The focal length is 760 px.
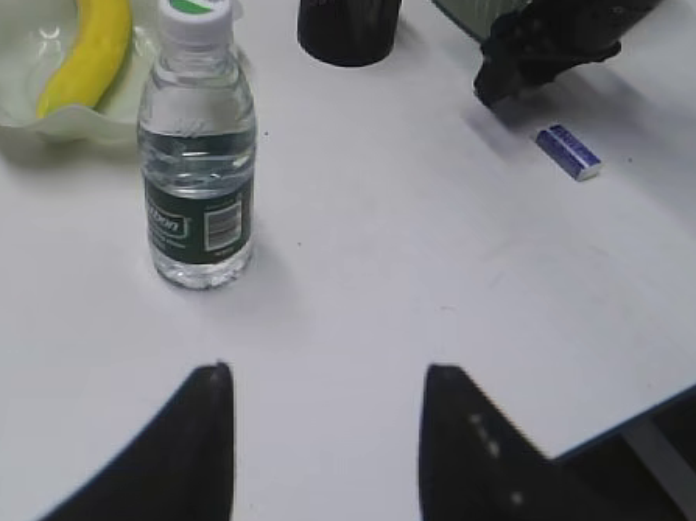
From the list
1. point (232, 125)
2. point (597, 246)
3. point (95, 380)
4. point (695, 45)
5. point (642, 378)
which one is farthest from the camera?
point (695, 45)

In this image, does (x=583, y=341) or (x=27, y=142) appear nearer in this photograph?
(x=583, y=341)

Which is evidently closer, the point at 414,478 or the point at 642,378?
the point at 414,478

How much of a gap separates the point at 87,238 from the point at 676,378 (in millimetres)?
339

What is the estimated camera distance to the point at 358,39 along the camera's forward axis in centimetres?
56.8

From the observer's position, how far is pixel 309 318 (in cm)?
42.8

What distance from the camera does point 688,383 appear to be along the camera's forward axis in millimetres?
431

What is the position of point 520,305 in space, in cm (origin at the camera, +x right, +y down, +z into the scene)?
(10.0, 2.6, 45.1)

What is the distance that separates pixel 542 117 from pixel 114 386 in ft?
1.180

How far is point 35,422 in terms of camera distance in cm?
37.0

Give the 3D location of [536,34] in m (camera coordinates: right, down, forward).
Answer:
(0.120, -0.144, 0.490)

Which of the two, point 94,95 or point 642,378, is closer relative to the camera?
point 642,378

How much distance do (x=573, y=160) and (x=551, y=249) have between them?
76mm

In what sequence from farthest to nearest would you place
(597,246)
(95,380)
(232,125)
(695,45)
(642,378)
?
(695,45)
(597,246)
(642,378)
(95,380)
(232,125)

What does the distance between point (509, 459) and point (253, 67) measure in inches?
20.27

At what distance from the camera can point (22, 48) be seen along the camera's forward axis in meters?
0.543

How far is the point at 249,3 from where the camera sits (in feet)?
2.047

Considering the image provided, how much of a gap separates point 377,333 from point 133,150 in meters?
0.206

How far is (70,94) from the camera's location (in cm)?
48.1

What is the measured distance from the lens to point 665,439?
1240 mm

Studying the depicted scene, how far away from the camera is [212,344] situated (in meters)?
0.410

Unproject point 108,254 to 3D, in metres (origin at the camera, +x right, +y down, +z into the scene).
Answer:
(-0.139, -0.004, 0.440)

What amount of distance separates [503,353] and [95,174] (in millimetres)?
272
